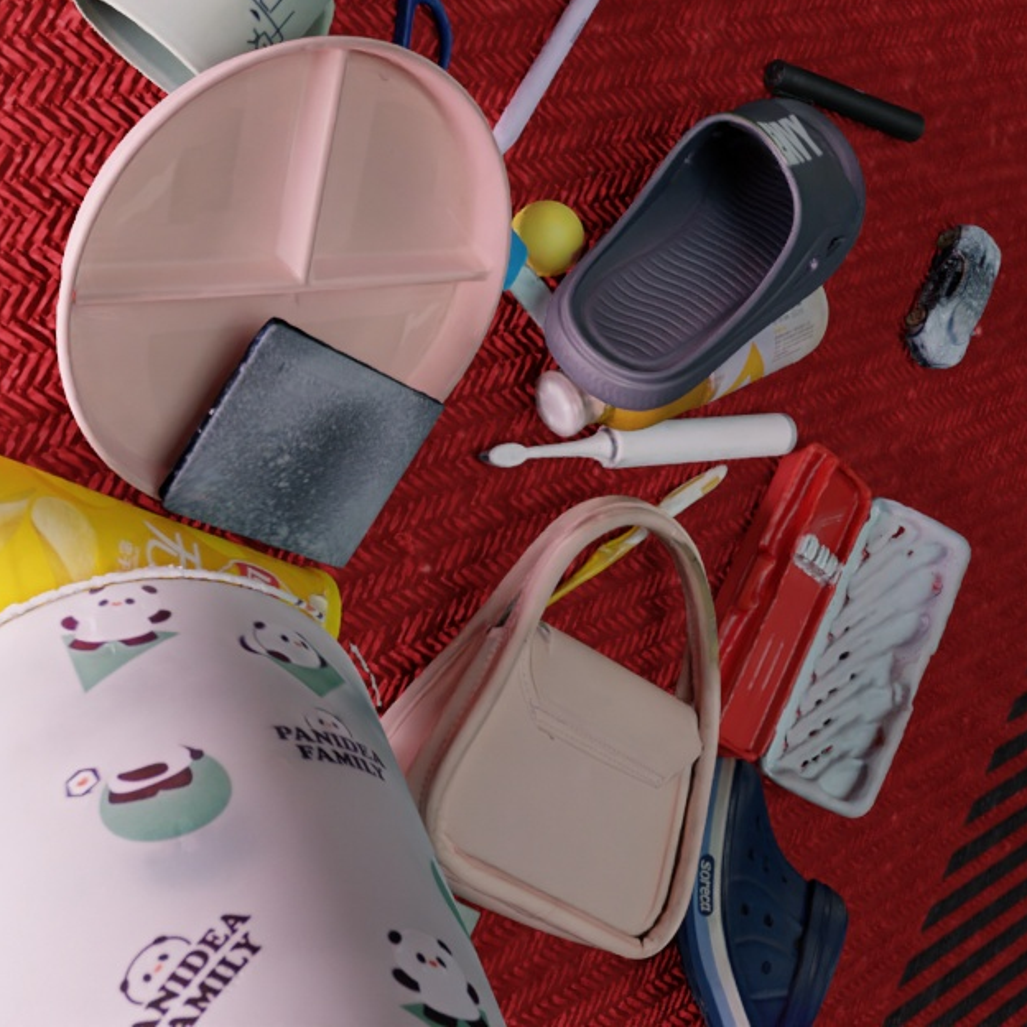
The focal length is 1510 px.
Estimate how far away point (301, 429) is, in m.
0.693
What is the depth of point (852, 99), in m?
0.944
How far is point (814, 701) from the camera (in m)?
0.974
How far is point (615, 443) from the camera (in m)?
0.856
